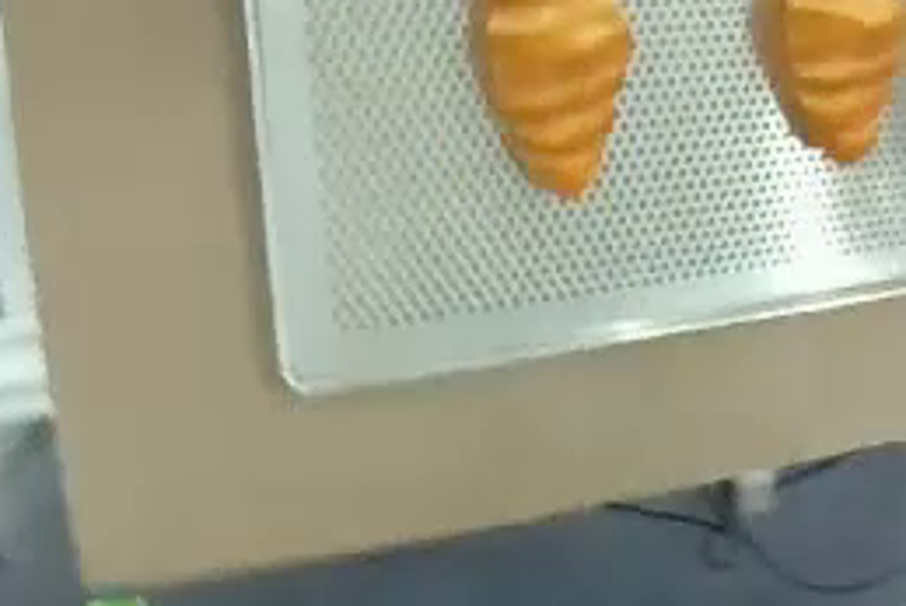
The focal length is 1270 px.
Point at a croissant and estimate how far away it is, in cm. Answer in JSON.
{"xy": [554, 43], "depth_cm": 57.7}
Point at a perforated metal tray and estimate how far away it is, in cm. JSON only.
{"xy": [414, 253], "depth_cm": 62.3}
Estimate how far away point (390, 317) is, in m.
0.62
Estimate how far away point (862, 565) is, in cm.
191.2
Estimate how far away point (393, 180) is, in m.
0.61
